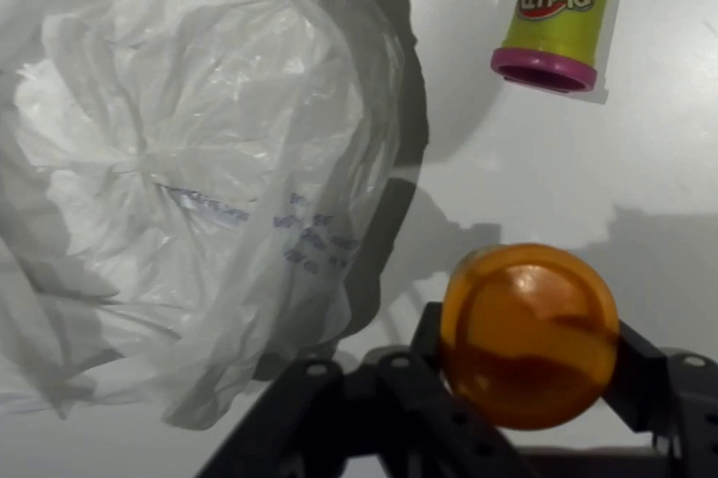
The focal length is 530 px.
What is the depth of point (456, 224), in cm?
31.7
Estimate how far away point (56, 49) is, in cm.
30.0
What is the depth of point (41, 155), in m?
0.330
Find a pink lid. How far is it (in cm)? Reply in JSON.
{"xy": [522, 59], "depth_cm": 23.5}
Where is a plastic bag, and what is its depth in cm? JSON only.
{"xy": [178, 122], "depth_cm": 31.6}
